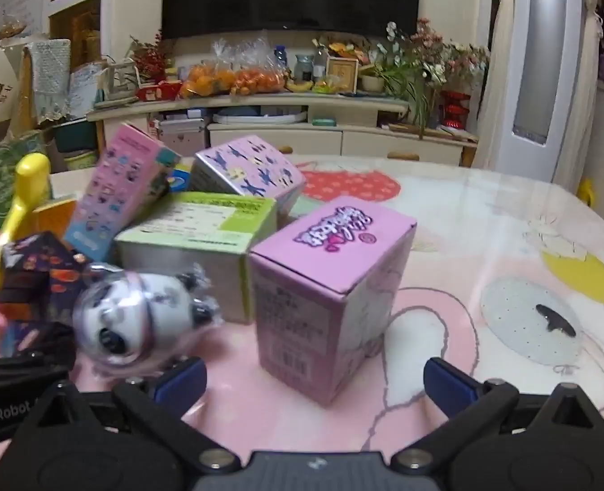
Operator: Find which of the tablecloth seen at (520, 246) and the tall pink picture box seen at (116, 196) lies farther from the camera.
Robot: The tablecloth
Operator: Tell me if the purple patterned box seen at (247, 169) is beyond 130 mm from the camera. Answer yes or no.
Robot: Yes
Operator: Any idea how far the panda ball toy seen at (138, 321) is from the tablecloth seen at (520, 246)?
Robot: Roughly 317 mm
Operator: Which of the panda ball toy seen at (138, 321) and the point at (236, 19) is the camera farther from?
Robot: The point at (236, 19)
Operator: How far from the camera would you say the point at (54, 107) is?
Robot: Roughly 1226 mm
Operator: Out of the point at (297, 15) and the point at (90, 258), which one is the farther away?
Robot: The point at (297, 15)
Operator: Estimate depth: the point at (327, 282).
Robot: Roughly 111 mm
